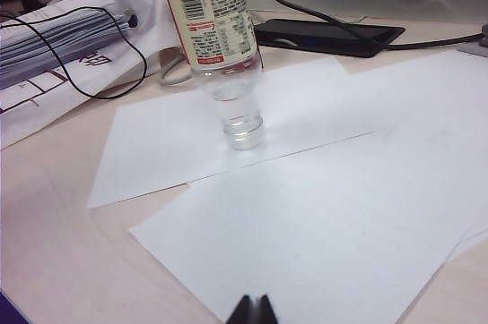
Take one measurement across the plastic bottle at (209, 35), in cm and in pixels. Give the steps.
Actual size ≈ 6.1 cm
Opposite edges: (182, 44), (251, 23)
Apparent size = √((251 − 182)² + (44 − 23)²) = 72 px
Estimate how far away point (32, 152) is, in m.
0.47
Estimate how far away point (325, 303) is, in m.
0.25
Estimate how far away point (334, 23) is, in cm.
62.8
